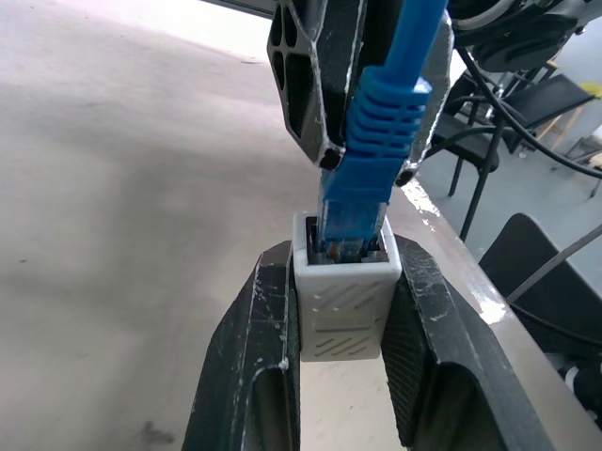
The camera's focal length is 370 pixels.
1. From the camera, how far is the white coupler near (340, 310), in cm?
7.8cm
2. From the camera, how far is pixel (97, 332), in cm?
11.7cm
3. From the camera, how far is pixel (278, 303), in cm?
6.8cm
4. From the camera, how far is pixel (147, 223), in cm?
15.9cm
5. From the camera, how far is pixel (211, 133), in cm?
23.3cm
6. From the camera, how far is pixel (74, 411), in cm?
10.0cm
